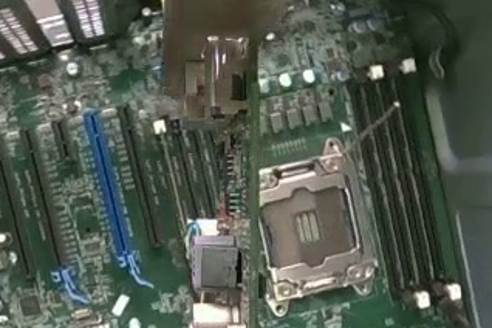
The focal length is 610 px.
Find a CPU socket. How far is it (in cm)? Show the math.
Location: (313, 218)
Endpoints: (295, 163), (324, 290)
Apparent span = √((324 − 295)² + (290 − 163)²) = 130 px
Real span ≈ 8.2 cm
Distance = focal length × real span ÷ apparent span = 610 × 8.2 ÷ 130 = 38.5 cm
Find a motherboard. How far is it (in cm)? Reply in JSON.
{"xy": [73, 191], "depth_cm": 38.0}
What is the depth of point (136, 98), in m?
0.38
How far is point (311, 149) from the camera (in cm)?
38.3
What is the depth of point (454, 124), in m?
0.36
